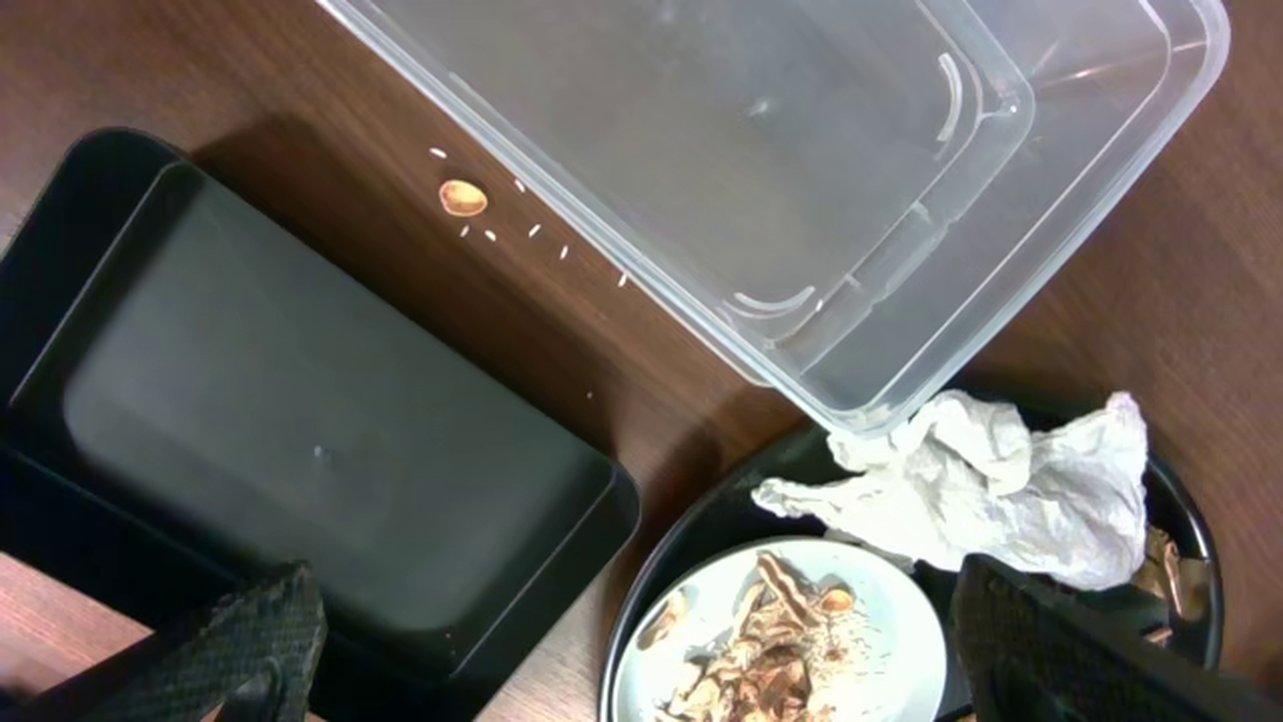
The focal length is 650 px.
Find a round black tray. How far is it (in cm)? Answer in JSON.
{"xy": [724, 522], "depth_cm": 34.5}
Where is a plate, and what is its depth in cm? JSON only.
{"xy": [702, 630], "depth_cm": 35.6}
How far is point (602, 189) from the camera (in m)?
0.299
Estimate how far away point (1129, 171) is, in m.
0.218
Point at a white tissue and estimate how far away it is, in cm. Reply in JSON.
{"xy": [973, 484], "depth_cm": 31.5}
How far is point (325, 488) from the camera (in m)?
0.322
